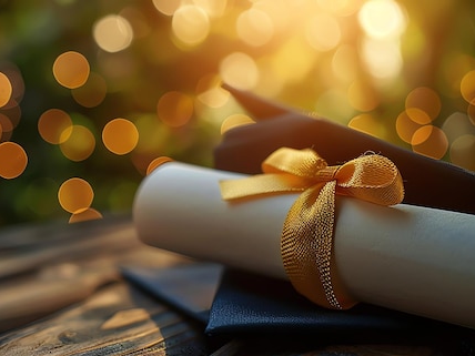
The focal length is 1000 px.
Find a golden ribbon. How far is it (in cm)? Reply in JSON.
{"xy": [317, 212], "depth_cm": 42.7}
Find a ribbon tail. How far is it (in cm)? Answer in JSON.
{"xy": [314, 247], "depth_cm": 42.4}
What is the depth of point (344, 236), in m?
0.42
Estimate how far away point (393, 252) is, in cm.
41.4
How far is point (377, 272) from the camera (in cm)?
41.8
